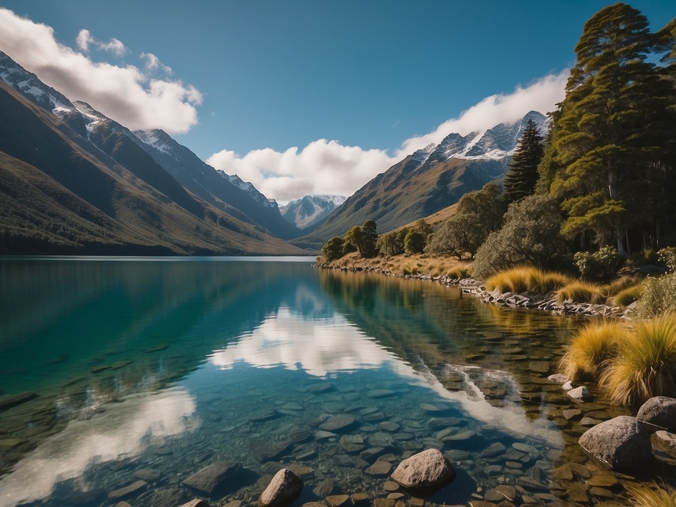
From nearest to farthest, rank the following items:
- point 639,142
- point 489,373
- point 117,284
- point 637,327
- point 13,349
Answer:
point 637,327
point 489,373
point 13,349
point 639,142
point 117,284

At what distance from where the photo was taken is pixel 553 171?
157ft

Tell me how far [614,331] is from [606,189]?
2781 centimetres

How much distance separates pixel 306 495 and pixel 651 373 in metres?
9.60

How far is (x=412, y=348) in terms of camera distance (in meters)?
18.0

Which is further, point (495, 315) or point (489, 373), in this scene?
point (495, 315)

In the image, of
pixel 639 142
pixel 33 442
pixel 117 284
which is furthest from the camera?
pixel 117 284

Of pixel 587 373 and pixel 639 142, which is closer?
pixel 587 373

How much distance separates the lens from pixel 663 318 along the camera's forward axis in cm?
1098

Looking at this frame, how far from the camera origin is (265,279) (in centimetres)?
7402

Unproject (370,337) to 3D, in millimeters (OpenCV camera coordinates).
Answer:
(1845, 4892, 20982)

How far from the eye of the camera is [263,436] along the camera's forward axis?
9210mm

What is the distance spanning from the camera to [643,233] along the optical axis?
36.2 m

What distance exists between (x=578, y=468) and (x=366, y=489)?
4.23 m

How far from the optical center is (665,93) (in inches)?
1313

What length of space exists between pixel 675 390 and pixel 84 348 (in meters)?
24.4

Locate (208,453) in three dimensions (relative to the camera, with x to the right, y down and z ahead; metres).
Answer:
(-3.04, 4.68, 8.33)

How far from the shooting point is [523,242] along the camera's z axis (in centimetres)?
3425

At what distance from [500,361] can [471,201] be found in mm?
57371

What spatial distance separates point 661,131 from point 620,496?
36.7 meters

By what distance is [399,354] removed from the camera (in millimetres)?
17000

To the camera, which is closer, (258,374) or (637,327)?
(637,327)

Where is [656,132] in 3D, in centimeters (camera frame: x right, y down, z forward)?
(2668, -1014, 3123)
